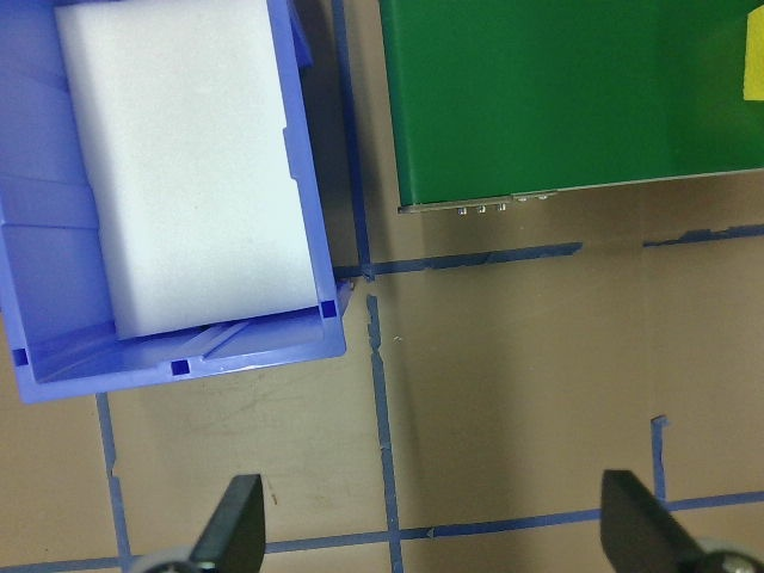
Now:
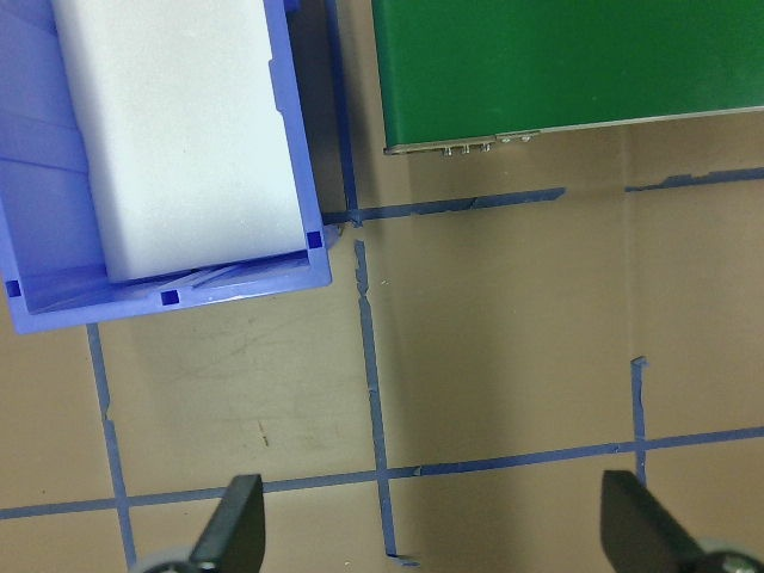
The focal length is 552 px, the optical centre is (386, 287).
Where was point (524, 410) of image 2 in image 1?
[541, 469]
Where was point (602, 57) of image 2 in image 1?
[620, 118]
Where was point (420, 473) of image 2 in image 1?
[433, 534]
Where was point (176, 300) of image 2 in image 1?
[186, 370]
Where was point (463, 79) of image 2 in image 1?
[480, 140]
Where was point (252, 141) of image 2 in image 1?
[264, 198]
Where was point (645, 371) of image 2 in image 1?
[665, 431]
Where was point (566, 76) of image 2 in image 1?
[584, 137]
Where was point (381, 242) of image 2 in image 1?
[394, 297]
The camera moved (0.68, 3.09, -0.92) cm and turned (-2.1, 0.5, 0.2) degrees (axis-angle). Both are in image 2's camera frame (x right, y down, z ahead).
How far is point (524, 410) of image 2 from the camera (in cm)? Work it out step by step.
Same point in image 1: (541, 469)
Lens distortion: small
Corrected for the turn = (541, 469) rotated by (2.1, -0.5, -0.2) degrees = (535, 446)
Disparity in y = 446 - 410 = 36 px
Pixels from centre = 446 - 287 = 159 px
Depth = (focal length · move down - pixels from centre · move ahead) / disparity = (552 · 3.09 - 159 · (-0.92)) / 36 = (1705.68 - (-146.28)) / 36 = 1851.96 / 36 = 51.4 cm
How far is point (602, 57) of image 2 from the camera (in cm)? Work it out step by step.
Same point in image 1: (620, 118)
Lens distortion: small
Corrected for the turn = (620, 118) rotated by (2.1, -0.5, -0.2) degrees = (616, 95)
Disparity in y = 95 - 57 = 38 px
Pixels from centre = 95 - 287 = -192 px
Depth = (focal length · move down - pixels from centre · move ahead) / disparity = (552 · 3.09 - (-192) · (-0.92)) / 38 = (1705.68 - 176.64) / 38 = 1529.04 / 38 = 40.2 cm
